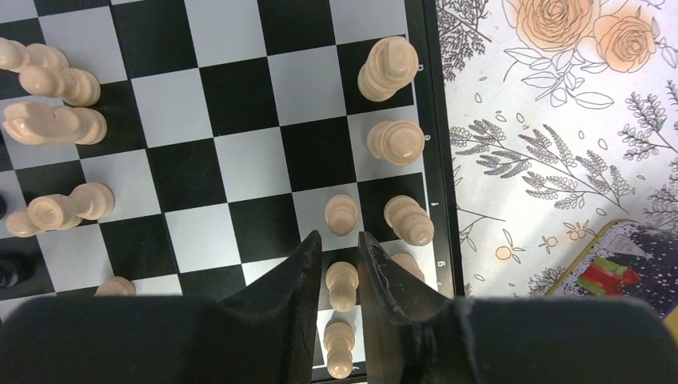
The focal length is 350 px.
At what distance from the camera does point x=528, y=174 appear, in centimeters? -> 18.4 centimeters
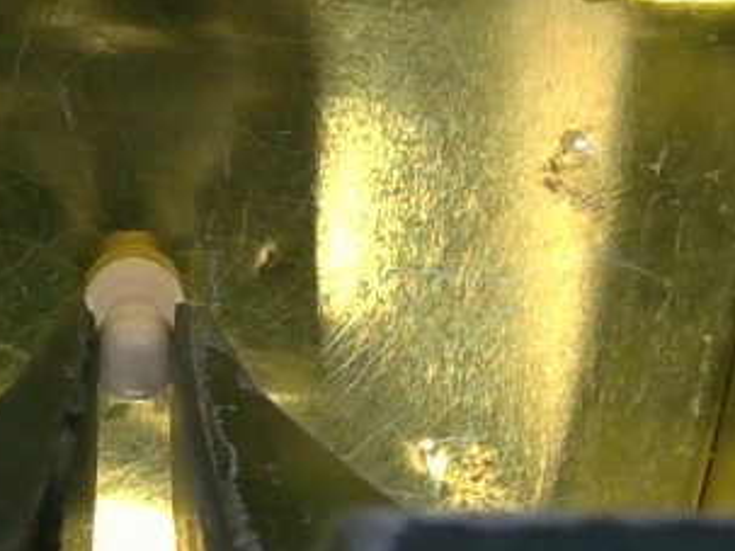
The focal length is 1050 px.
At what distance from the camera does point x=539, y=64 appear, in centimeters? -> 16.7 centimeters
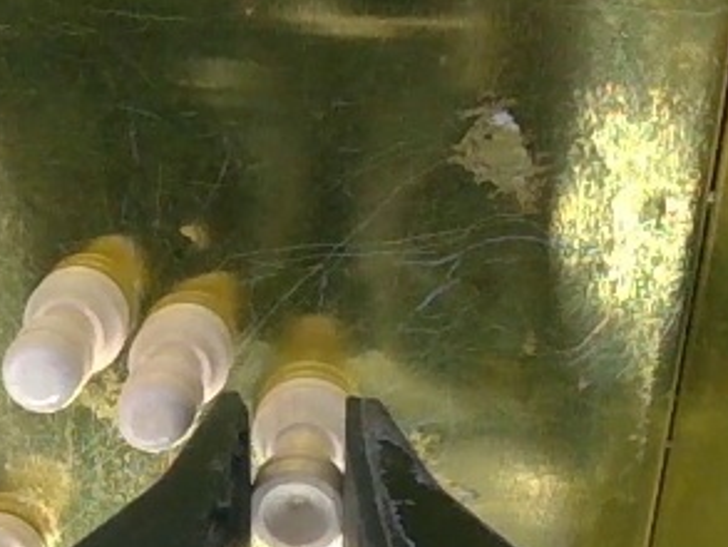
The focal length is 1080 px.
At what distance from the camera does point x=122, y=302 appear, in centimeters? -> 16.4 centimeters
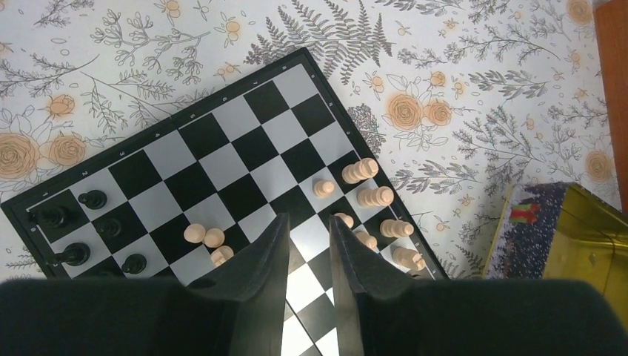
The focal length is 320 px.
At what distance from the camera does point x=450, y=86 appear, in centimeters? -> 35.4 centimeters
